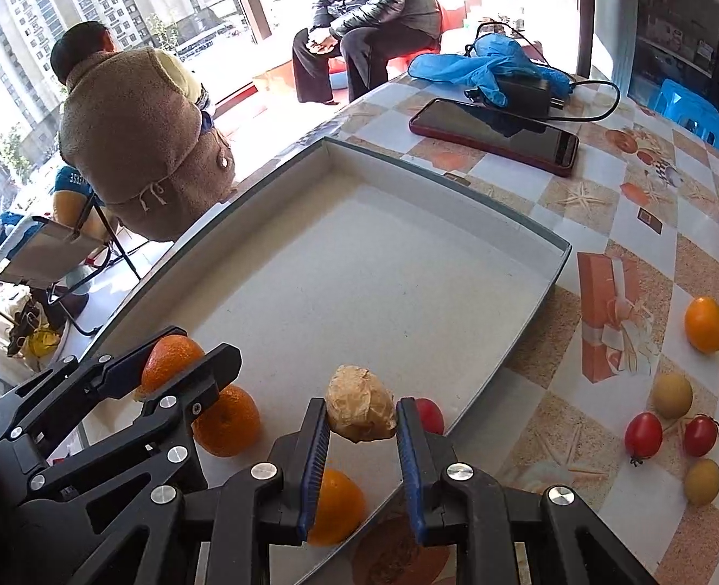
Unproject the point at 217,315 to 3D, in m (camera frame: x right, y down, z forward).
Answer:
(-0.097, 0.014, 0.215)

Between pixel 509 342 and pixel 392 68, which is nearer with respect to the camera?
pixel 509 342

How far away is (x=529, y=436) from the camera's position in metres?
0.140

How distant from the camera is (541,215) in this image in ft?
0.707

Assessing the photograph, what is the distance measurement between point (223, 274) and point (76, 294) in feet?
4.493

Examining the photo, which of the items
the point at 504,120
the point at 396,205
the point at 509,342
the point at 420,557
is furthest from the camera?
the point at 504,120

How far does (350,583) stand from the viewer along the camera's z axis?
11.6 cm

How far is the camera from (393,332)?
0.609 ft

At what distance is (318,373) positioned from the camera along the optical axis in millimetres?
180

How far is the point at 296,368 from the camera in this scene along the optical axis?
0.184 meters

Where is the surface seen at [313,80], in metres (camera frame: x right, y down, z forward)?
(-0.212, -0.983, 1.311)

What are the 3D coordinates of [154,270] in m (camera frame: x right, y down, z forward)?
(-0.180, -0.023, 0.255)

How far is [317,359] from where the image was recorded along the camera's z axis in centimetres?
18.4

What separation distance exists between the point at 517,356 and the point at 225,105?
195.7 centimetres

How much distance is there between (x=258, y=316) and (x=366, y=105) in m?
0.275

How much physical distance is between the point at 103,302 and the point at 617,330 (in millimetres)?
1538

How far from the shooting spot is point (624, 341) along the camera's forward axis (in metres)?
0.152

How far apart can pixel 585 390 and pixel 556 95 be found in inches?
13.10

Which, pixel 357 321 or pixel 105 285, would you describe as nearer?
pixel 357 321

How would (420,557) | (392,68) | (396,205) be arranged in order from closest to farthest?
(420,557), (396,205), (392,68)

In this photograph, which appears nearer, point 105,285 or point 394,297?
point 394,297

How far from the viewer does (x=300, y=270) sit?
22.3cm

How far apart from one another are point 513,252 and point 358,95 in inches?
44.50
